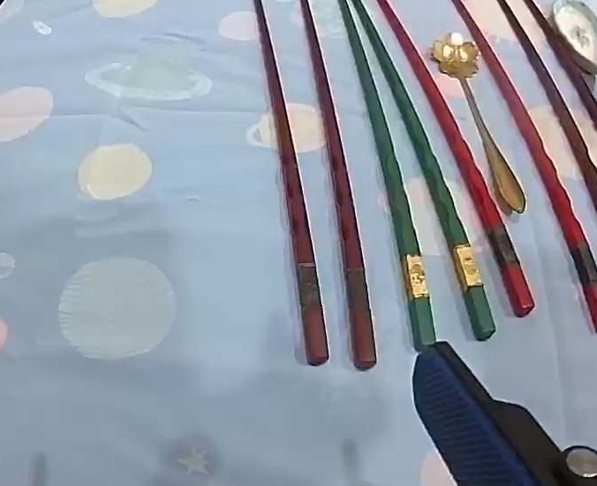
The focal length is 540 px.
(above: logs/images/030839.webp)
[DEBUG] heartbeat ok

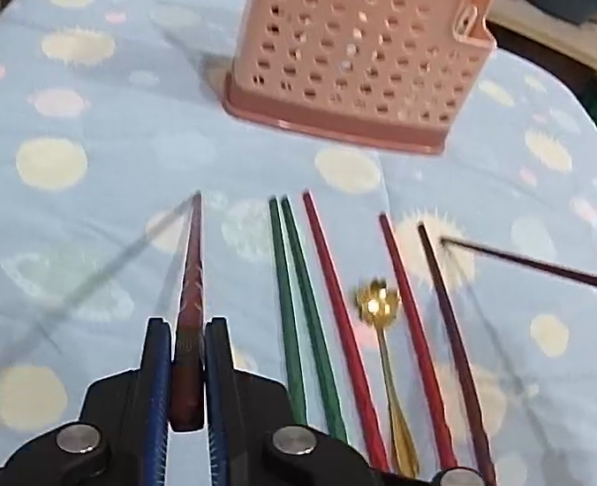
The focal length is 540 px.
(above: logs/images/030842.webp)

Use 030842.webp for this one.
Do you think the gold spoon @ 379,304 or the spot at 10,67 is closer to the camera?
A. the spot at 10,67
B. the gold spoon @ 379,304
B
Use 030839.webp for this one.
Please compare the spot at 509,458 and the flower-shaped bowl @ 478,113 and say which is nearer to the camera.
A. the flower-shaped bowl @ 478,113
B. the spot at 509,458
B
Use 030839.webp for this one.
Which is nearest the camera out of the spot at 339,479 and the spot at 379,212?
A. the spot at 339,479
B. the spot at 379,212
A
